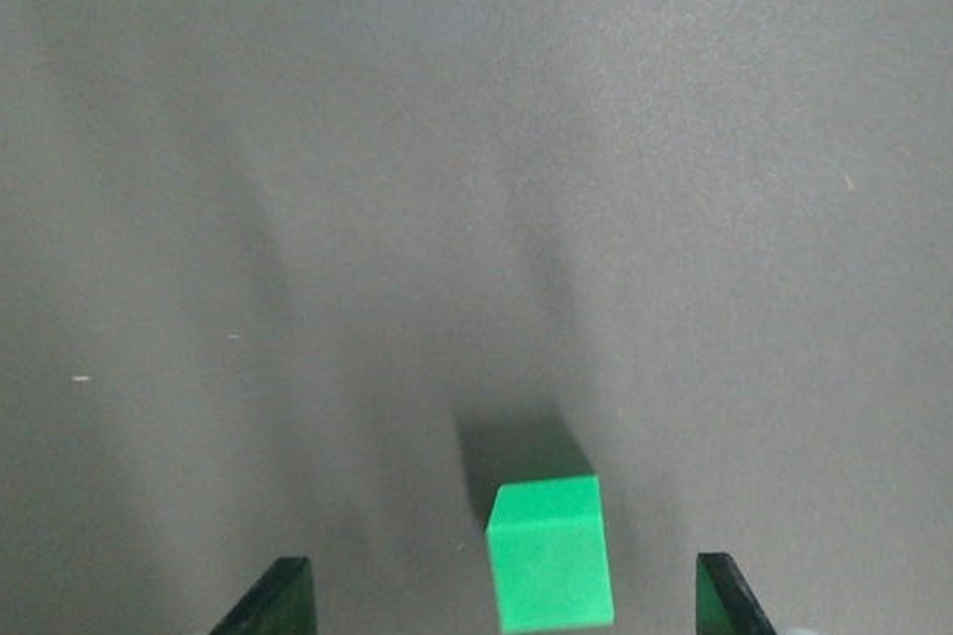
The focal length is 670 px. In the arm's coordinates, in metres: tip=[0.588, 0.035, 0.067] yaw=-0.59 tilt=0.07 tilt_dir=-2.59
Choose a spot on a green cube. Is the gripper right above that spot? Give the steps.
Green cube: pixel (546, 530)
Spot straight below the gripper: (518, 535)
Error right in the picture ≈ 0.008 m
Error up in the picture ≈ 0.002 m
Picture right, in the arm's axes = (cos(yaw), sin(yaw)) = (cos(-0.59), sin(-0.59)) = (0.831, -0.556)
Picture up, in the arm's axes = (-sin(yaw), cos(yaw)) = (0.556, 0.831)
Move = error right * picture right + error up * picture up = 0.008 * (0.831, -0.556) + 0.002 * (0.556, 0.831) = (0.008, -0.003) m
New position = tip + move = (0.588, 0.035) + (0.008, -0.003) = (0.596, 0.032) m
Distance to move = sqrt(0.008^2 + (-0.003)^2) = 0.009 m
Lined up (within 0.02 m)? 0.009 < 0.02, so yes
